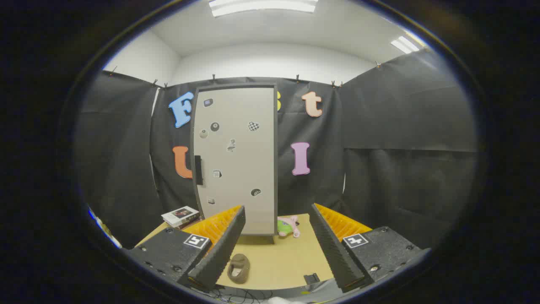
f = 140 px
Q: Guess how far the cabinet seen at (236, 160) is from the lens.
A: 484 mm.
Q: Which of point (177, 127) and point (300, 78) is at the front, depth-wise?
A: Point (177, 127).
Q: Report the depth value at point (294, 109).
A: 1173 mm.
